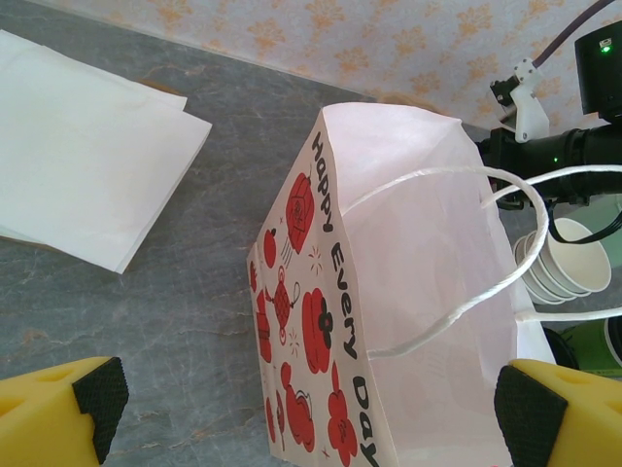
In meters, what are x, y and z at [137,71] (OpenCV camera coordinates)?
(-0.230, -0.222, 0.518)

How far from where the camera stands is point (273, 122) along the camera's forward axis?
561mm

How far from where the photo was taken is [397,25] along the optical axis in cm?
57.2

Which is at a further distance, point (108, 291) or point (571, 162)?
point (108, 291)

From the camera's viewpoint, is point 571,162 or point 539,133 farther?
point 539,133

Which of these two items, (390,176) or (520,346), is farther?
(390,176)

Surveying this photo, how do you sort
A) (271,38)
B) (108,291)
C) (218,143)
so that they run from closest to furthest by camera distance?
(108,291) < (218,143) < (271,38)

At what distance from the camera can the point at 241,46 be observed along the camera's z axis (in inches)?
23.46

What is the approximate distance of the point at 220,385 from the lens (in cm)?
39.1

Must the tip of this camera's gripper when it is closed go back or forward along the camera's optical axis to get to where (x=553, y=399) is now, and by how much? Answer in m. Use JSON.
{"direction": "back", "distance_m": 0.020}

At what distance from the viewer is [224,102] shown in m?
0.546

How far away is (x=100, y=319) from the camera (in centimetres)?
37.9

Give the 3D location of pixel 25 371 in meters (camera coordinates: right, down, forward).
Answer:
(-0.253, 0.123, 0.341)

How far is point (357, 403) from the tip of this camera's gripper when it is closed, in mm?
110

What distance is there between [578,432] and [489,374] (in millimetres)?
197

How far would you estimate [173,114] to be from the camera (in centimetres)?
43.1

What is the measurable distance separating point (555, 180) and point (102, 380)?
35.3 cm

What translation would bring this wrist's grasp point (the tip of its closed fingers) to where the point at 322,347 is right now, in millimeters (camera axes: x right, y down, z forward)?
(8, 34, 139)

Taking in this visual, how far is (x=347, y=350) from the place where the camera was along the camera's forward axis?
19.7 centimetres

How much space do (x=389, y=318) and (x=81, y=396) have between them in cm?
30.8

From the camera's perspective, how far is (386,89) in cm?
68.0

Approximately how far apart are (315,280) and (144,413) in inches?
9.57

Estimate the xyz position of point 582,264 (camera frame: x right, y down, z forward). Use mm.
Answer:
(306, 33, 419)

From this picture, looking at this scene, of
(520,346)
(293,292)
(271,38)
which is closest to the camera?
(520,346)

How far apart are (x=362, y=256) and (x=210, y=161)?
0.242 meters

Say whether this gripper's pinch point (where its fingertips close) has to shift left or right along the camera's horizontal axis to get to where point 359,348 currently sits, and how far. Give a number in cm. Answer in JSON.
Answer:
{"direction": "right", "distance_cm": 2.4}

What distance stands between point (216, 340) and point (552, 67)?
0.688 meters
